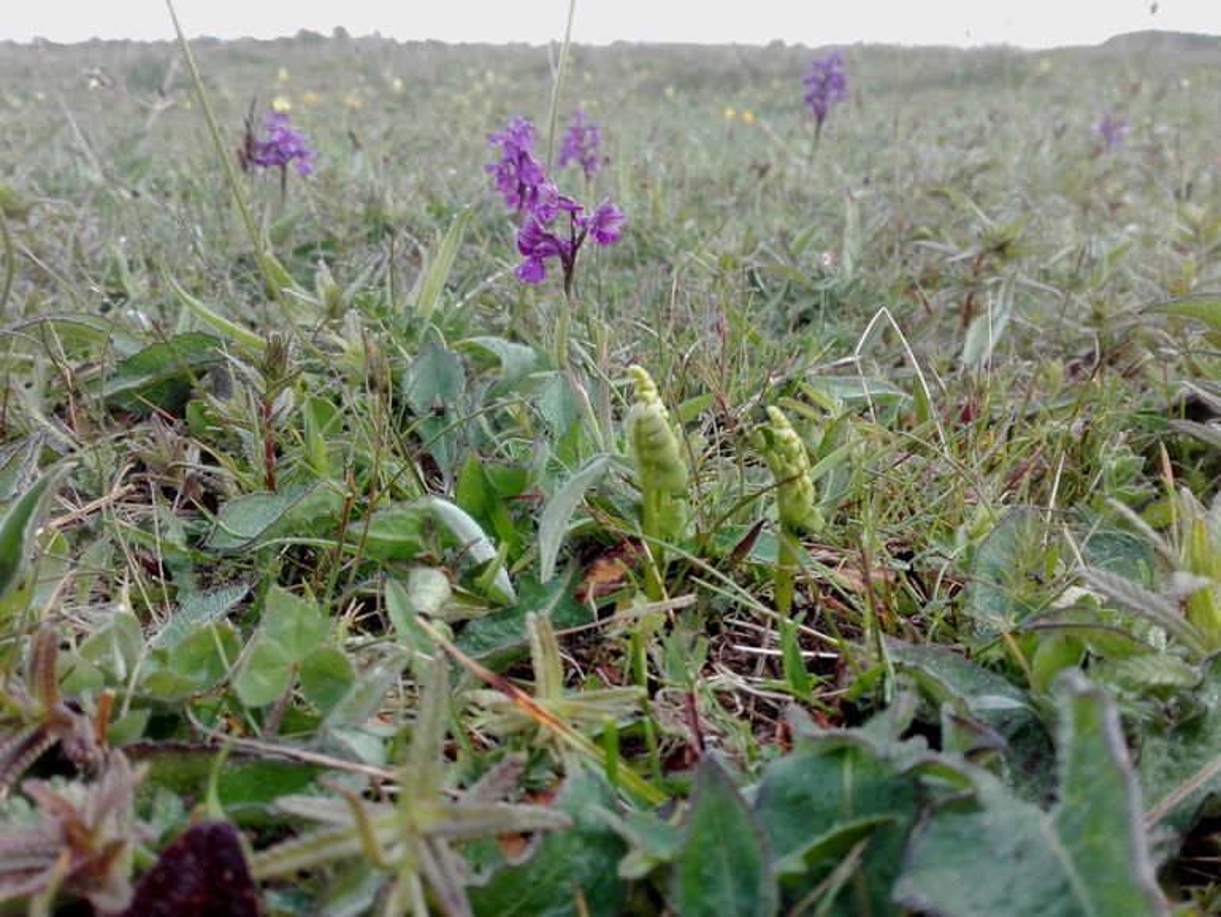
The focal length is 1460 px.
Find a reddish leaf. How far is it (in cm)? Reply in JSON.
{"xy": [199, 878], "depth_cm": 17.5}
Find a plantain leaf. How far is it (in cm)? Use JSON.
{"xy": [565, 513], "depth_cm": 23.8}
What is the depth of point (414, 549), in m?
0.251
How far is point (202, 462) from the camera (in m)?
0.295
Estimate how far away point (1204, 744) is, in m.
0.203
